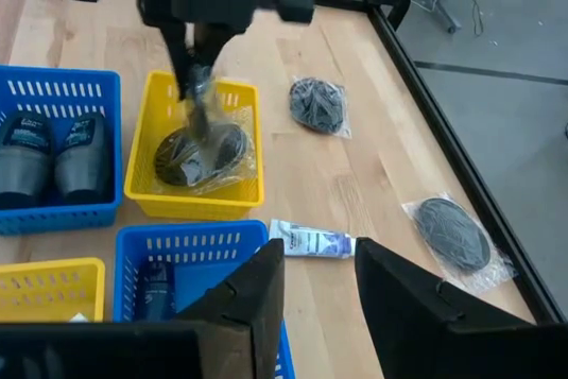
So how far away from us is the yellow slatted plastic basket located at column 243, row 189 in this picture?
A) 16.3 centimetres
B) 32.4 centimetres
C) 64.7 centimetres
D) 8.2 centimetres
B
So how far away from us is the round flat grey packet located at column 200, row 151 in this picture?
A) 32.3 centimetres
B) 15.1 centimetres
A
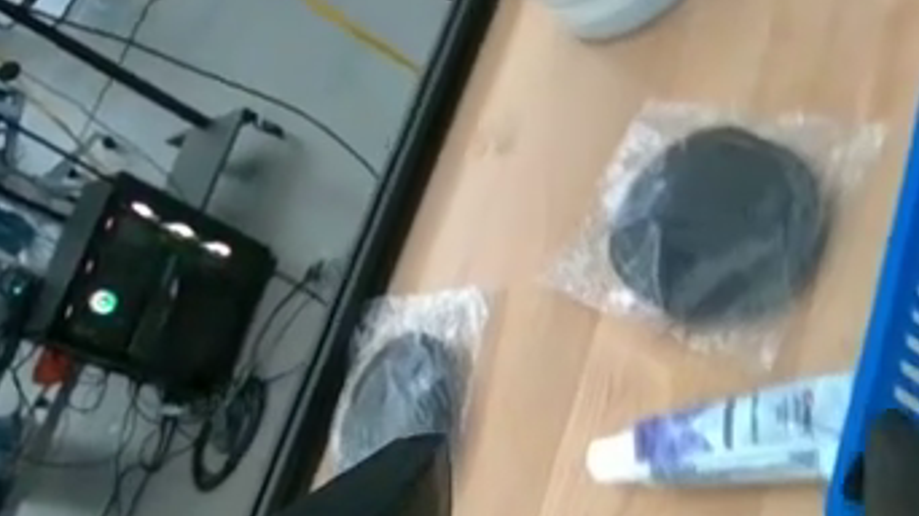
So how far away from us is the loose tube located at column 740, row 434 in this picture?
A) 39.4 centimetres
B) 81.8 centimetres
C) 27.3 centimetres
D) 56.8 centimetres
C
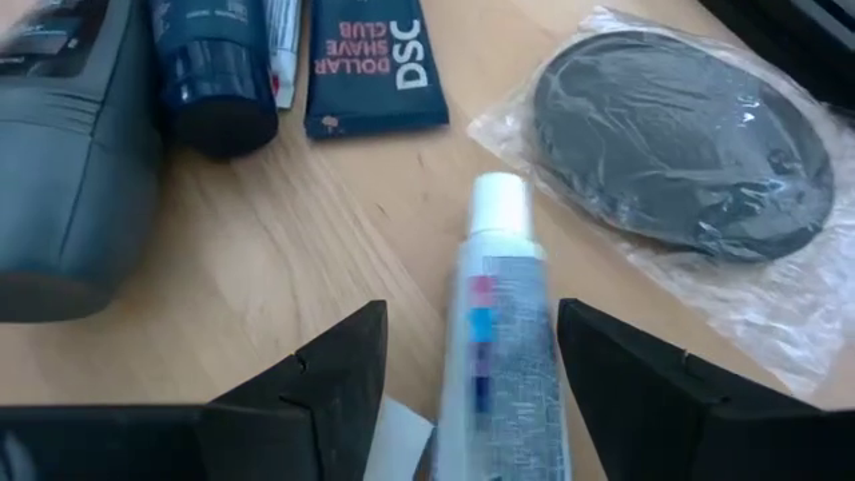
So how far away from us is the white tube located at column 505, row 340 in this picture?
A) 9.6 centimetres
B) 4.8 centimetres
C) 19.2 centimetres
D) 2.4 centimetres
A
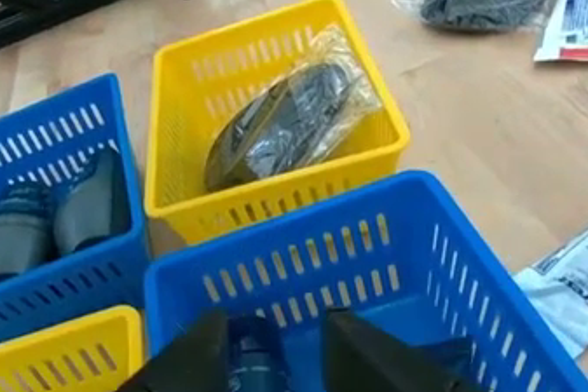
So how far away from us is the packet located at column 294, row 108 in this picture?
A) 48.7 centimetres
B) 28.2 centimetres
B
